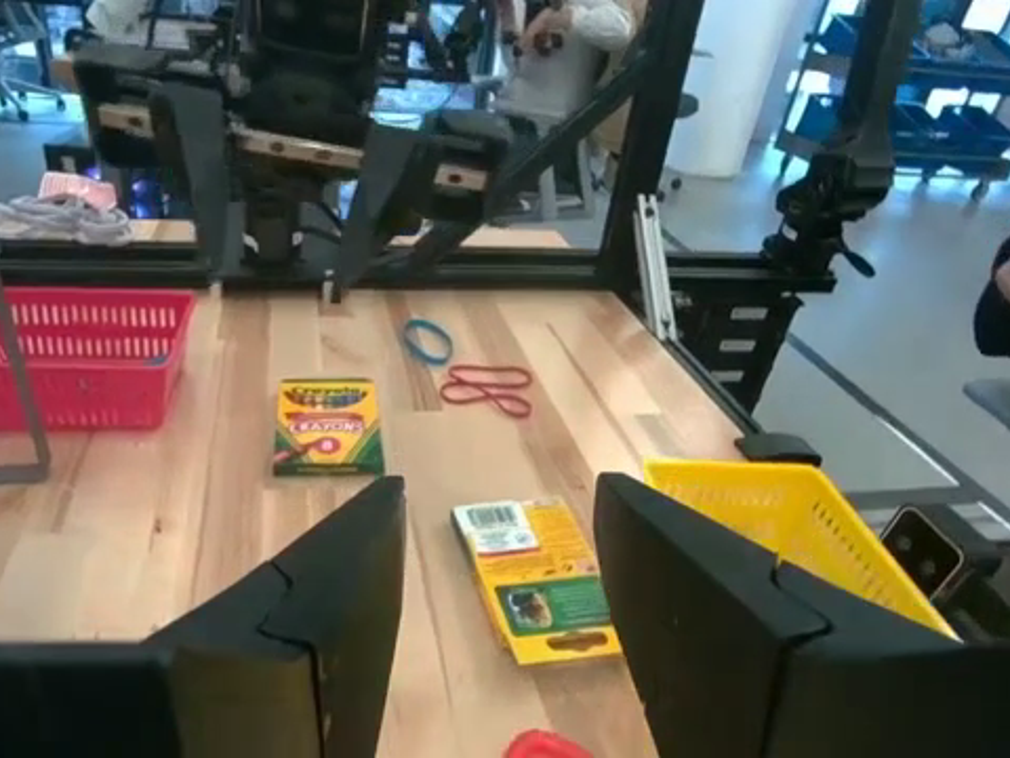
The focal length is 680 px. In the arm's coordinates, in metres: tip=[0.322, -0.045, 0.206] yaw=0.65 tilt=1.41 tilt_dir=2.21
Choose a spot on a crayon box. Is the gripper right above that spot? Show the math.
Crayon box: pixel (327, 428)
Spot straight below the gripper: below the image
Offset right in the image ≈ -0.080 m
Offset up in the image ≈ 0.310 m
Image right, in the arm's axes = (cos(yaw), sin(yaw)) = (cos(0.65), sin(0.65)) = (0.796, 0.605)
Image up, in the arm's axes = (-sin(yaw), cos(yaw)) = (-0.605, 0.796)
Move = offset right × image right + offset up × image up = -0.080 × (0.796, 0.605) + 0.310 × (-0.605, 0.796) = (-0.251, 0.198) m
Target = tip + move = (0.322, -0.045) + (-0.251, 0.198) = (0.071, 0.153) m
Distance to move = √((-0.251)² + 0.198²) = 0.320 m
Lined up (within 0.02 m)? 0.320 ≥ 0.02, so no
